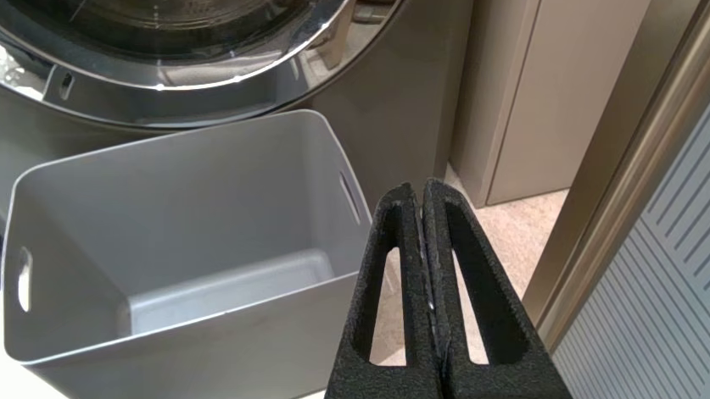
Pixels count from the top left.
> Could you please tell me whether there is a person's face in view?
No, there isn't.
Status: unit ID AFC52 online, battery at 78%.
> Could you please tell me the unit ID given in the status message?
The unit ID is AFC52.
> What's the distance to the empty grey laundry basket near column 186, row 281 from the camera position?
0.842 m.
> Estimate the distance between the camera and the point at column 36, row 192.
0.631 m.
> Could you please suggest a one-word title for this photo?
Laundry
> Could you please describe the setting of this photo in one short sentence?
It is an indoor area with a pale floor, in front of a front-loading appliance with a round door.
